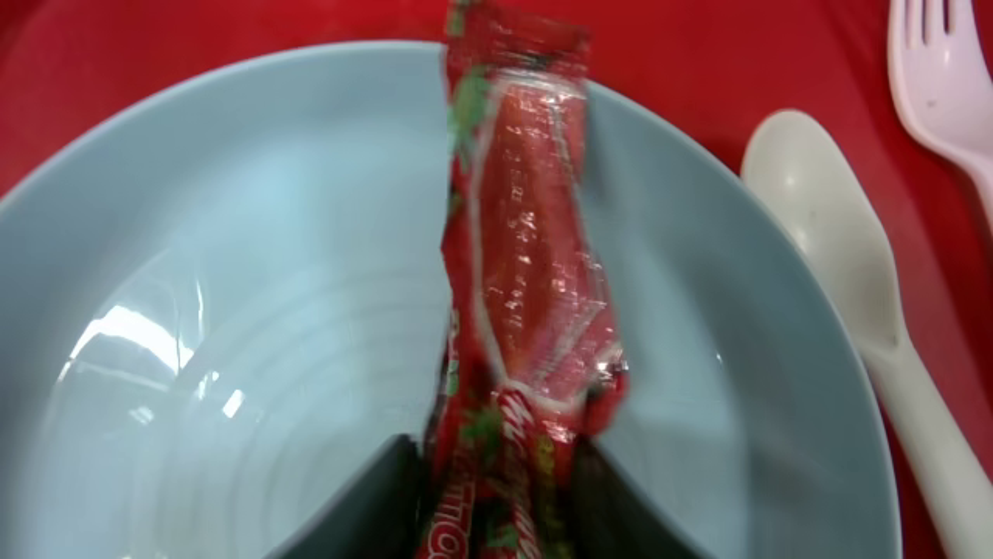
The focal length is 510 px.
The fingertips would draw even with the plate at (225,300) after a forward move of 2.7 cm.
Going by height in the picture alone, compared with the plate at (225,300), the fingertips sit lower.
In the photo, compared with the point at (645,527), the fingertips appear higher.
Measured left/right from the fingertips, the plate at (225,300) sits 6.0 cm to the left.
